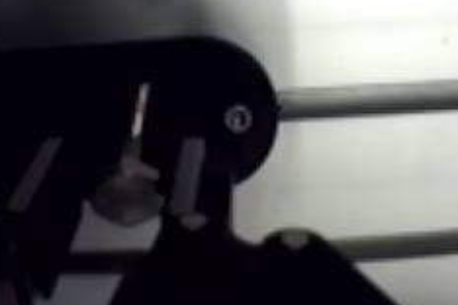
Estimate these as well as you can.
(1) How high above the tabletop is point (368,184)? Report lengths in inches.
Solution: 0.0in.
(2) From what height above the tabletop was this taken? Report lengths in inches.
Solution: 8.3in.
